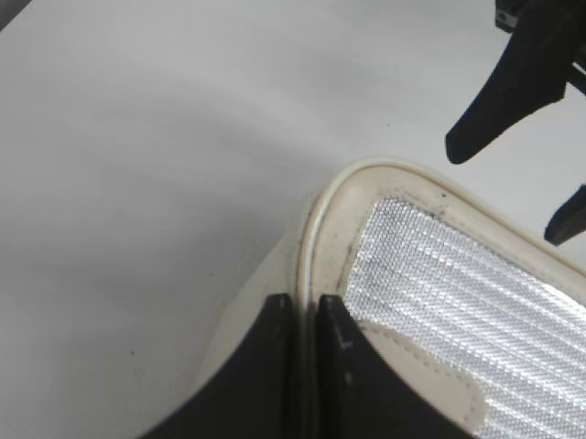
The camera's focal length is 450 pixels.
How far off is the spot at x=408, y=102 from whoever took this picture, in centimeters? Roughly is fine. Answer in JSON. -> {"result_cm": 31}
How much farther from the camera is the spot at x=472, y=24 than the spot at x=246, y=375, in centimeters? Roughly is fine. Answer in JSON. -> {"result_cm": 27}
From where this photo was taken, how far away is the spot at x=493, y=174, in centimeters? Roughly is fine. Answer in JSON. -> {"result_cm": 31}
